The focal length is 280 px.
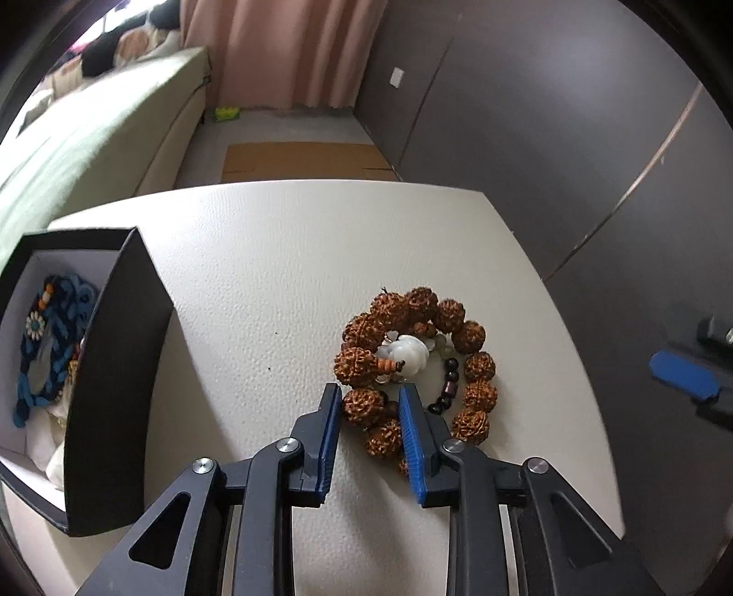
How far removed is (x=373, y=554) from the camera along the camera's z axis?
0.092 metres

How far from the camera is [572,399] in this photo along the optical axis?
156mm

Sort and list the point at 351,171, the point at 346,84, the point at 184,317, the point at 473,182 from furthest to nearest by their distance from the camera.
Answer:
the point at 346,84 → the point at 351,171 → the point at 473,182 → the point at 184,317

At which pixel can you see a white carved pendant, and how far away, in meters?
(408, 355), 0.122 meters

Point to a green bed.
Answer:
[83, 138]

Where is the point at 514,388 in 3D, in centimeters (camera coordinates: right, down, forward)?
(8.9, 4.2, 15.2)

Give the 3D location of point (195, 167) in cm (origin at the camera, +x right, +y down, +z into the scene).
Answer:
(-64.6, -56.6, 79.8)

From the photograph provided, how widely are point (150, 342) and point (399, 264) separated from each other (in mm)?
149

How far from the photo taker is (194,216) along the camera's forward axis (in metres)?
0.156

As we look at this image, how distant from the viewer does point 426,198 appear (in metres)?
0.220

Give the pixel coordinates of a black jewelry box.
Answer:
(110,367)

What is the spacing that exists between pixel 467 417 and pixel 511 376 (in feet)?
0.182

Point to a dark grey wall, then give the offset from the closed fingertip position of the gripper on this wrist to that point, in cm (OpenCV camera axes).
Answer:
(573, 138), offset (40.8, -39.5, 23.1)

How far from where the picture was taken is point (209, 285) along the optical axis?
0.137 m

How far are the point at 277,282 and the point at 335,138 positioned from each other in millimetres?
1228

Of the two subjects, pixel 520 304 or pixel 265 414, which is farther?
pixel 520 304

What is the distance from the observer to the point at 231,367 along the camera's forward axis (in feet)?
0.395

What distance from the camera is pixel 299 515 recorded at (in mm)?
96

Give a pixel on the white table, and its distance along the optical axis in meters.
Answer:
(275,284), 0.148 meters

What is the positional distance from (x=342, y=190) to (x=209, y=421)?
0.180 metres

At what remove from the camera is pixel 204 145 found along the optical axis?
0.881 metres

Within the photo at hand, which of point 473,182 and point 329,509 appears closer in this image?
point 329,509
